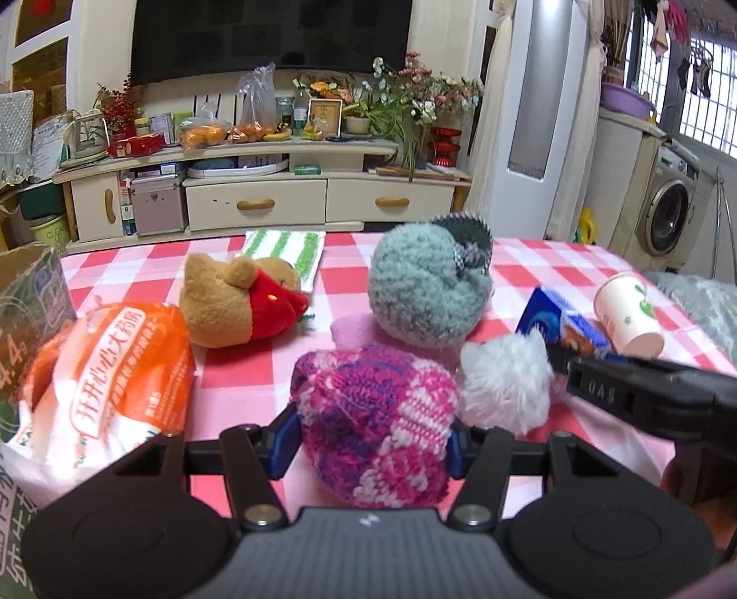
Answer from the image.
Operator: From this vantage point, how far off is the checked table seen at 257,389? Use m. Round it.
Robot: 0.2 meters
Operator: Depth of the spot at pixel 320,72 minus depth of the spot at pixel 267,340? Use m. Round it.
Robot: 1.0 meters
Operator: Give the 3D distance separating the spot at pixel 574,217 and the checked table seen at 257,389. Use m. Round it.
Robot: 1.5 meters
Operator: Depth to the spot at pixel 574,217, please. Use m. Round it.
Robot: 1.3 meters
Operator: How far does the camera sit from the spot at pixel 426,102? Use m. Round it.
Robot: 1.2 meters
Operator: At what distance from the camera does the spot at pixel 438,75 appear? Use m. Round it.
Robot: 1.3 meters
